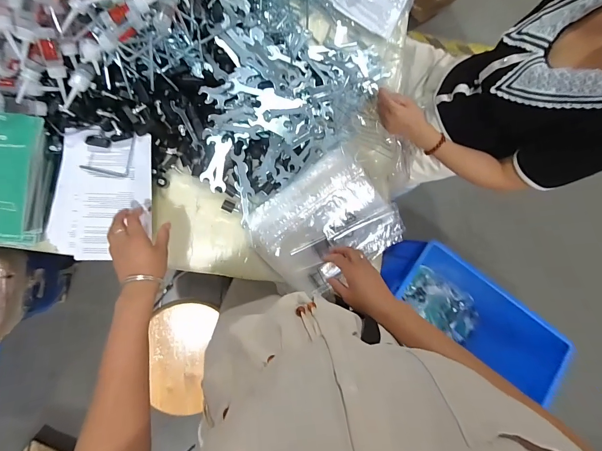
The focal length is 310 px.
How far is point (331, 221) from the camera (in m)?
0.583
